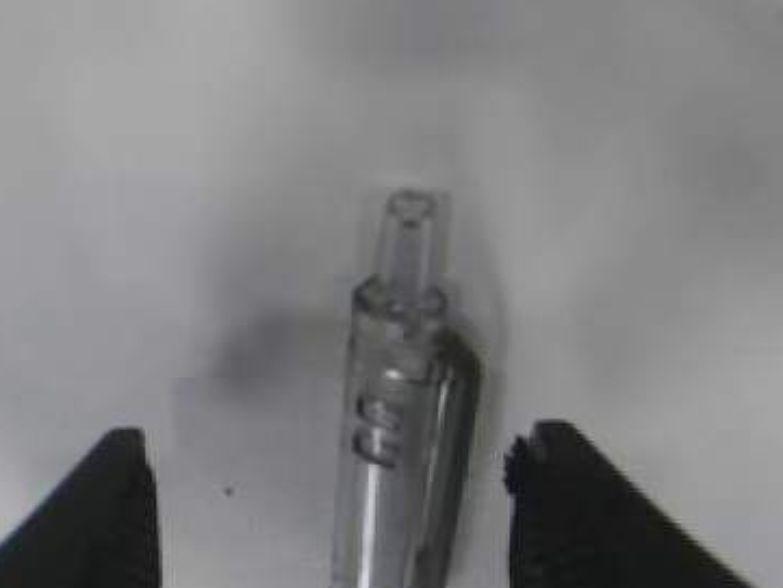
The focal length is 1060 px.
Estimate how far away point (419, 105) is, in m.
0.12
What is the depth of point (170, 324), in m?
0.13
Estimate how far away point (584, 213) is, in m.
0.12
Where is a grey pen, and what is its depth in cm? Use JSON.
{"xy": [413, 372], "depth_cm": 12.0}
